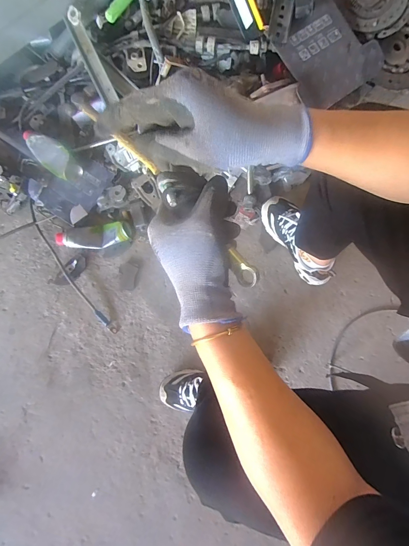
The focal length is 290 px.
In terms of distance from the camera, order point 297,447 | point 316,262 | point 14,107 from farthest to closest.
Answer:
point 14,107 > point 316,262 > point 297,447

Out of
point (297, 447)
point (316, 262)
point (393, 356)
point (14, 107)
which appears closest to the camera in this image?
point (297, 447)

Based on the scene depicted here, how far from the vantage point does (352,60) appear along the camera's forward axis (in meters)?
0.742

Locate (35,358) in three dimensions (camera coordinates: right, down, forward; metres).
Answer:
(-0.462, 0.232, 0.791)

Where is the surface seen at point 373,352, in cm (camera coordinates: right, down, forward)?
(45.2, 21.3, 77.4)

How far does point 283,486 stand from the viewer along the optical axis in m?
0.218

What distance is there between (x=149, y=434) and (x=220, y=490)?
521 mm

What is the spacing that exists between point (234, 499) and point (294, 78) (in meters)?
0.839

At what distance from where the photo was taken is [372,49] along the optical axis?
758 mm

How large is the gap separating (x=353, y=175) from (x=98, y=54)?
2.684 feet

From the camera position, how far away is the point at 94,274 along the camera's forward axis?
0.828 meters

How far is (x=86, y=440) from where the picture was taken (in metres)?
0.750

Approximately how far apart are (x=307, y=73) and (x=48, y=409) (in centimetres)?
107.9

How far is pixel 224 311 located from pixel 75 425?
0.723m

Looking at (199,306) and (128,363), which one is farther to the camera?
(128,363)

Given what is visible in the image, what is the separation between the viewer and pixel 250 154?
236mm

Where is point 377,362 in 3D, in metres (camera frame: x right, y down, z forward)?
(0.459, 0.239, 0.769)

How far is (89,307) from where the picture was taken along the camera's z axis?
2.649ft

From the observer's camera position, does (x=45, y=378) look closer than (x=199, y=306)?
No

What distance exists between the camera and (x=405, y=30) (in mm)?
785

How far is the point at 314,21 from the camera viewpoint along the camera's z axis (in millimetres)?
722

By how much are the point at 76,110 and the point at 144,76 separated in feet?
0.686

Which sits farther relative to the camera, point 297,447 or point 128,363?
point 128,363
